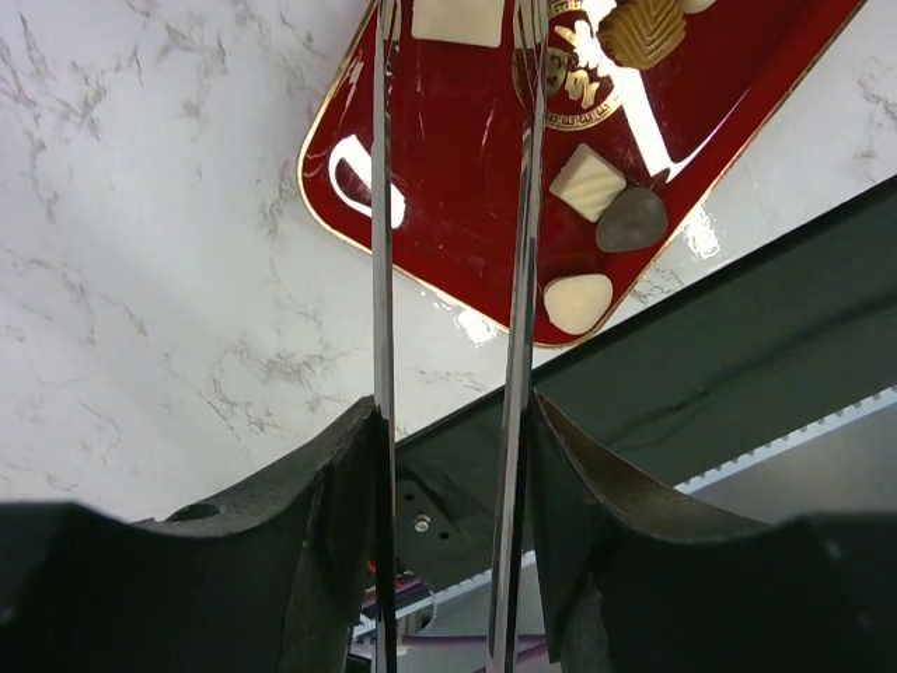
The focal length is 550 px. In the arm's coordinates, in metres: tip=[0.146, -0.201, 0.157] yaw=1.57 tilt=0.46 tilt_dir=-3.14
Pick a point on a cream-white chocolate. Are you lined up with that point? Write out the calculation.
Cream-white chocolate: at (586, 182)
Spot straight below the gripper: (453, 259)
Offset right in the picture ≈ 0.061 m
Offset up in the picture ≈ 0.040 m
Picture right, in the arm's axes = (cos(yaw), sin(yaw)) = (cos(1.57), sin(1.57)) = (0.001, 1.000)
Picture up, in the arm's axes = (-sin(yaw), cos(yaw)) = (-1.000, 0.001)
Move = offset right × picture right + offset up × picture up = 0.061 × (0.001, 1.000) + 0.040 × (-1.000, 0.001) = (-0.040, 0.061) m
Target = tip + move = (0.146, -0.201) + (-0.040, 0.061) = (0.106, -0.140) m
Length of the move = √((-0.040)² + 0.061²) = 0.073 m
Lined up (within 0.02 m)? 0.073 ≥ 0.02, so no
